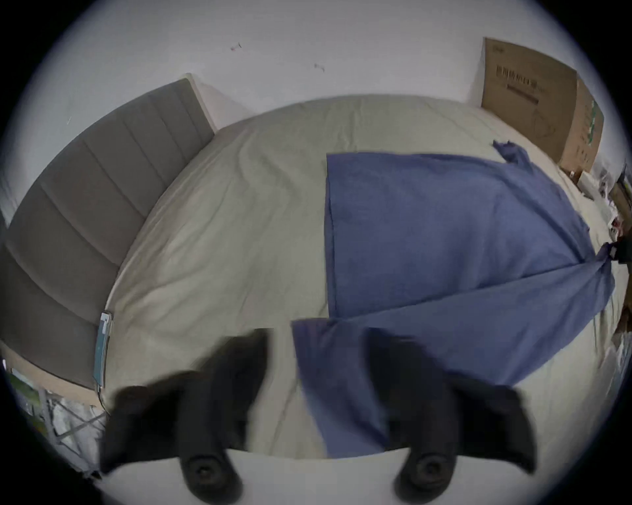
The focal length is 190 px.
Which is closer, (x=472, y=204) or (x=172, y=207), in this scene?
(x=472, y=204)

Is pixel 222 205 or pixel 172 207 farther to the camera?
pixel 172 207

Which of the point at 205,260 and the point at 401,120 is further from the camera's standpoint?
the point at 401,120

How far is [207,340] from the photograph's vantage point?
16.2 centimetres

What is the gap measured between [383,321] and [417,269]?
0.061m

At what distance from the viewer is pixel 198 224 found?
278 mm

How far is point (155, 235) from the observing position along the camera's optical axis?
305 mm

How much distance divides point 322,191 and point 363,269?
0.134 m

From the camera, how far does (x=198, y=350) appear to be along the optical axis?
15.6cm

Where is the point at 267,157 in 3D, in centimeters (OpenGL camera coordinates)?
(-10.4, 20.6, -35.9)

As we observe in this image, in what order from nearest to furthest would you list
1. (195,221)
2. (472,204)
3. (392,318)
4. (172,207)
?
1. (392,318)
2. (472,204)
3. (195,221)
4. (172,207)

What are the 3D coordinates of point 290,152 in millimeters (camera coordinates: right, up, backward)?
(-54, 208, -348)

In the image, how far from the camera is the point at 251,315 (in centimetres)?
17.1

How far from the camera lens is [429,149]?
280mm

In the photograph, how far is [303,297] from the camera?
0.173 m

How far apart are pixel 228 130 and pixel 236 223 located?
2.423 ft

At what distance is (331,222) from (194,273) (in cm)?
19.3

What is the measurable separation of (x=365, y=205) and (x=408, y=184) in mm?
70

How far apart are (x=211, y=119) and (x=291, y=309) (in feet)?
3.438

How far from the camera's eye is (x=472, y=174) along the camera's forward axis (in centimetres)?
21.7

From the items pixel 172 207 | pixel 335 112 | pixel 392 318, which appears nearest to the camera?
pixel 392 318

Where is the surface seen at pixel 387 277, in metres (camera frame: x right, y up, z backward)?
(0.067, -0.023, -0.167)

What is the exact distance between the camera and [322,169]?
285 mm
